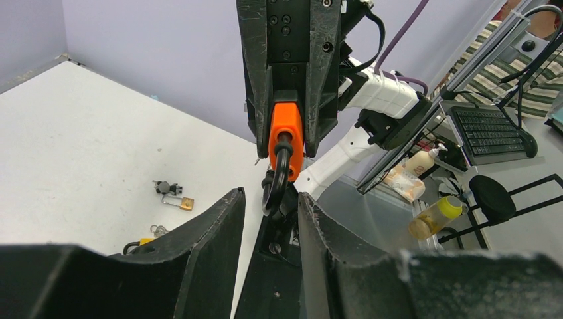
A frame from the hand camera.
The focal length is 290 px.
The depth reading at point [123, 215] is 60.6 centimeters.
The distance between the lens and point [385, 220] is 92.1 centimeters.
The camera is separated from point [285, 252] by 69.2 centimeters.
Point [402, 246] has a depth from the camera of 87.1 centimeters.
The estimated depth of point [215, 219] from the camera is 10.0 centimeters.
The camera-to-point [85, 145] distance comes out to 67.8 centimeters.
